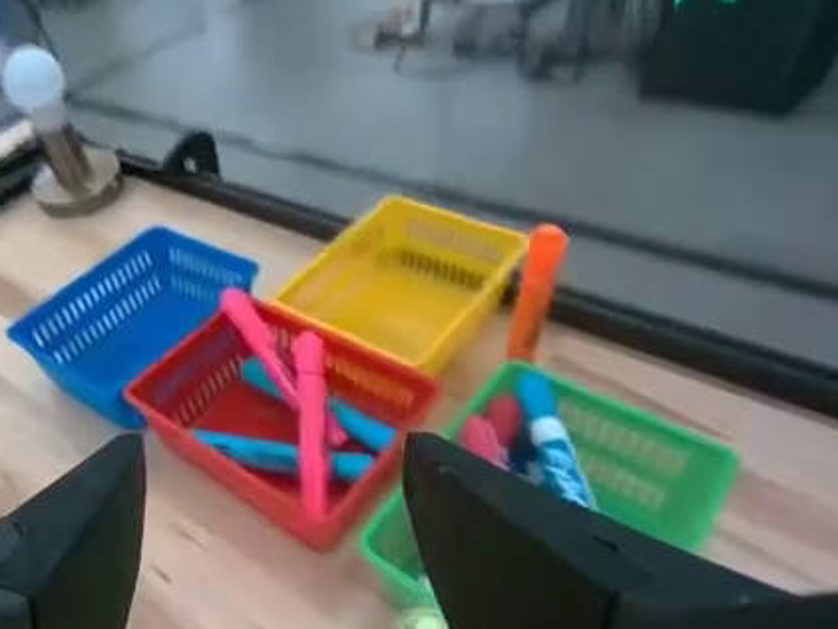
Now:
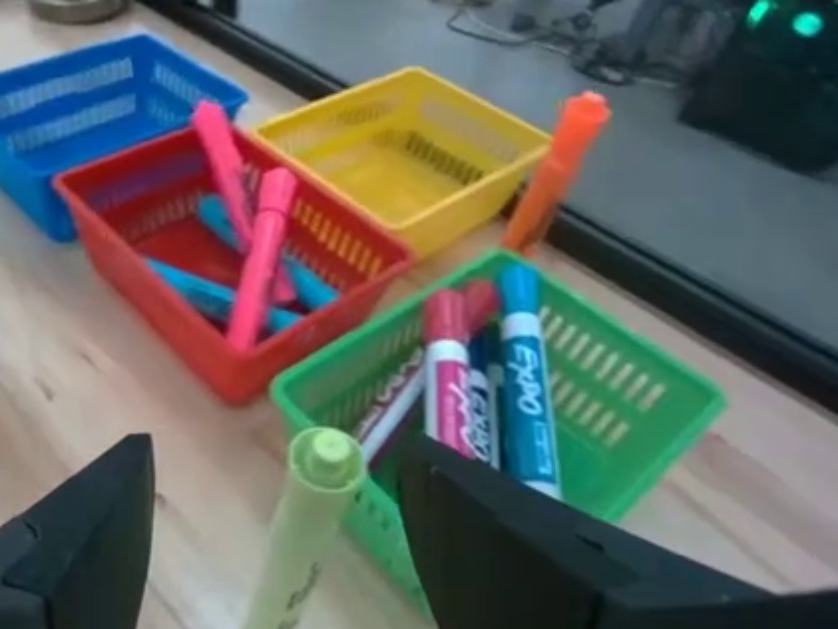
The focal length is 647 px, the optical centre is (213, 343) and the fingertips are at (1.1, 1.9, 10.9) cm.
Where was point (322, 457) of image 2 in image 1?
out of view
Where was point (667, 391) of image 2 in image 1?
[689, 458]
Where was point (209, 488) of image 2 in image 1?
out of view
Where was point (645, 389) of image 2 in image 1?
[670, 459]
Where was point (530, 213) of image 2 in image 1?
[527, 321]
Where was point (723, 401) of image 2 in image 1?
[737, 459]
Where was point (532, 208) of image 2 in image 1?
[527, 315]
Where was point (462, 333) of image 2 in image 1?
[500, 452]
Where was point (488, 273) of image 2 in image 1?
[506, 387]
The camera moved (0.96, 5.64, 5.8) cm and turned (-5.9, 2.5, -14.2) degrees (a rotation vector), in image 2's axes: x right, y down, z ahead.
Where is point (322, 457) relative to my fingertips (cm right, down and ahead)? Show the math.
Same point in image 1: out of view, so can't triangulate
Estimated depth ~ 15.0 cm
Right of the camera = (x - centre x) * depth / focal length = (322 - 213) * 15.0 / 647 = 2.5 cm
Down from the camera = (y - centre y) * depth / focal length = (457 - 343) * 15.0 / 647 = 2.6 cm
From the fingertips = (right, down, depth) - fingertips = (2.5, 2.6, 15.0) - (1.1, 1.9, 10.9) = (1.4, 0.7, 4.1) cm
Between the fingers? no
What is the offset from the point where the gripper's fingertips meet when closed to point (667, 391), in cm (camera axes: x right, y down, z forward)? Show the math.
Same point in image 1: (689, 458)
Lens distortion: small
Corrected for the turn = (689, 458) rotated by (5.9, -2.5, 14.2) degrees = (606, 492)
Disparity in y = 492 - 391 = 101 px
Pixels from centre = 492 - 343 = 149 px
Depth = (focal length * move down - pixels from centre * move ahead) / disparity = (647 * 5.64 - 149 * 5.8) / 101 = (3649.08 - 864.2) / 101 = 2784.88 / 101 = 27.6 cm
Right of the camera ~ 19.6 cm
Down from the camera ~ 2.1 cm
From the fingertips = (right, down, depth) - fingertips = (19.6, 2.1, 27.6) - (1.1, 1.9, 10.9) = (18.5, 0.2, 16.7) cm
Between the fingers? no
